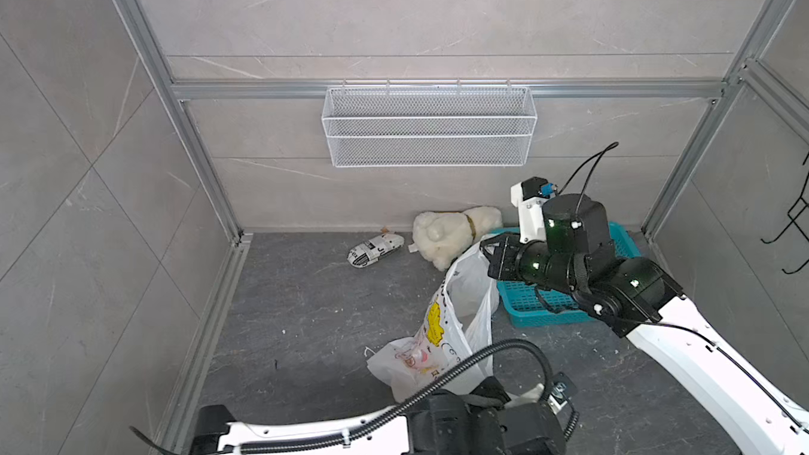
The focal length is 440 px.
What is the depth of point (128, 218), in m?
0.837
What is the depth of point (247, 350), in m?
1.001
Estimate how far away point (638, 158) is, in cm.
110.0
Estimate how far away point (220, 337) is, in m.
1.023
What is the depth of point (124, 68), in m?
0.836
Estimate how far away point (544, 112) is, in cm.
98.1
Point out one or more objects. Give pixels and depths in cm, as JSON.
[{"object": "white plush bear toy", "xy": [440, 237], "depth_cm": 106.4}, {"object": "small white toy car", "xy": [368, 252], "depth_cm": 113.7}, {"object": "white wire mesh basket", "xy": [495, 131], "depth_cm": 90.3}]
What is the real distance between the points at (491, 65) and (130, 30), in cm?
70.5
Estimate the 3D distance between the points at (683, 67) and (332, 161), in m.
0.772
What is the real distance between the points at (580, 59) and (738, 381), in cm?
72.1
